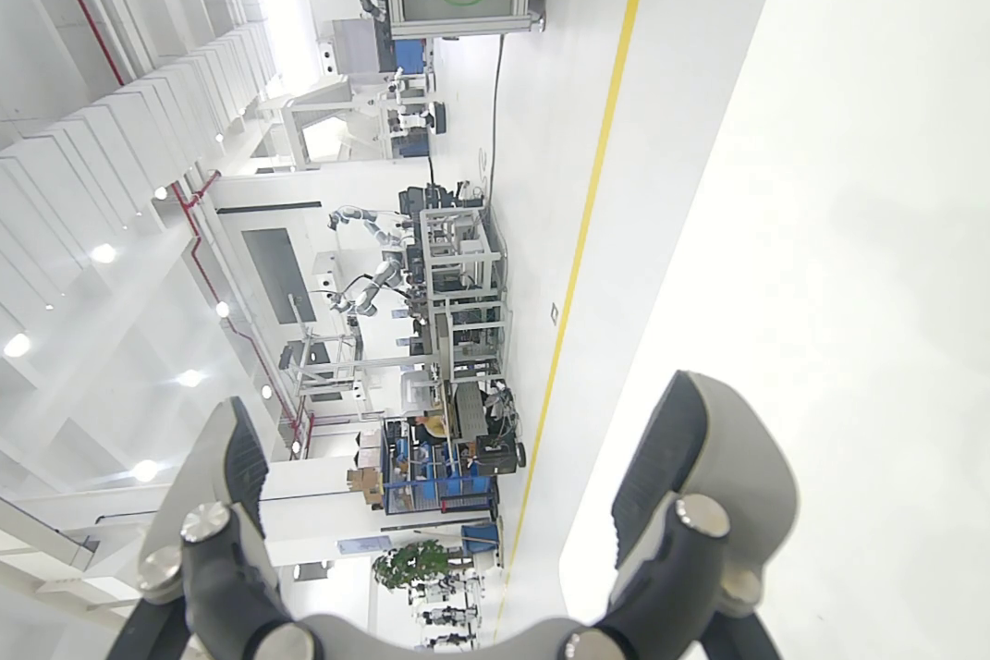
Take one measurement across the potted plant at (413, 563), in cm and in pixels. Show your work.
Real size: about 116.5 cm
Endpoints: (375, 576), (449, 552)
Size in pixels = sqrt((449 - 375)^2 + (576 - 552)^2) = 78 px
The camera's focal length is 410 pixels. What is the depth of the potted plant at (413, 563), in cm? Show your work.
Depth = focal length * real size / size in pixels = 410 * 116.5 / 78 = 612.4 cm
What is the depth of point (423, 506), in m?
5.759
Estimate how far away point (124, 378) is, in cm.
510.3
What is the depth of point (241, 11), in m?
6.085
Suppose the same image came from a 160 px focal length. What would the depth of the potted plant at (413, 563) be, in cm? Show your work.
Depth = focal length * real size / size in pixels = 160 * 116.5 / 78 = 239.0 cm
